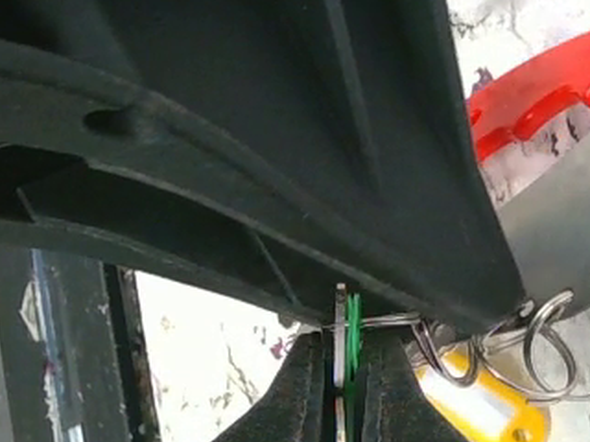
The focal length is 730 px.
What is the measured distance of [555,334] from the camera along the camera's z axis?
0.665 feet

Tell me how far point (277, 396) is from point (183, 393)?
0.816 ft

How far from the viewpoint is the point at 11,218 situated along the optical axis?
0.123 meters

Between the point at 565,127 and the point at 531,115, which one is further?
the point at 565,127

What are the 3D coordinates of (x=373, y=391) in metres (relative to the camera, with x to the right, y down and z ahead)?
(0.011, 0.025, 0.104)

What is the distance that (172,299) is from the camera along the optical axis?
0.346m

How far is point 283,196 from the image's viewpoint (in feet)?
0.336

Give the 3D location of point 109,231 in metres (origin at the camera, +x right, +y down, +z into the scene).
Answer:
(-0.031, 0.002, 0.127)

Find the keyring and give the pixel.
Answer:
[583,345]

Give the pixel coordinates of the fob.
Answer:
(589, 188)

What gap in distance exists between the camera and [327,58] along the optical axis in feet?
0.363

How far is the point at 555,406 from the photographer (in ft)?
0.685

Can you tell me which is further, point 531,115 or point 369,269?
point 531,115

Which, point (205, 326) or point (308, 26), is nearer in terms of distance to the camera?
point (308, 26)

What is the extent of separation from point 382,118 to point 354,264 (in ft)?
0.080

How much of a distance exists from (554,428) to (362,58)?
0.470 feet

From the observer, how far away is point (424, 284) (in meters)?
0.118

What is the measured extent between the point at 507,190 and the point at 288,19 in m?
0.129

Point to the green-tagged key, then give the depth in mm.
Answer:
(347, 372), 119 mm

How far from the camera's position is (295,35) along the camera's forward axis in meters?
0.112
